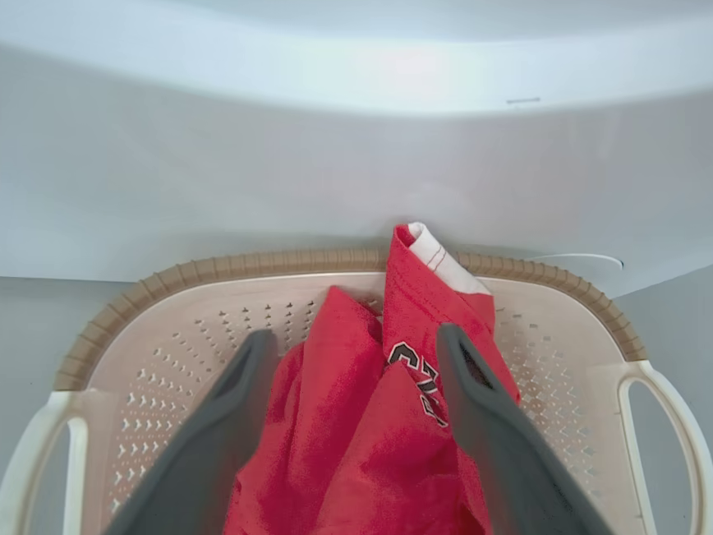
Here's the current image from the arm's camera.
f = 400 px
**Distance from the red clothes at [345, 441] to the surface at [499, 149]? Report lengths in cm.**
14.5 cm

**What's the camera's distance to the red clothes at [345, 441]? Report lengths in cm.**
18.8 cm

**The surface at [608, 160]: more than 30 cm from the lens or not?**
no

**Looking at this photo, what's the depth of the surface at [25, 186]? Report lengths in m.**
0.150 m

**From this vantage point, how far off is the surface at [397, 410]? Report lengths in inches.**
7.1 in

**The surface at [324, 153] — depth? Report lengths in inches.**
5.7 in

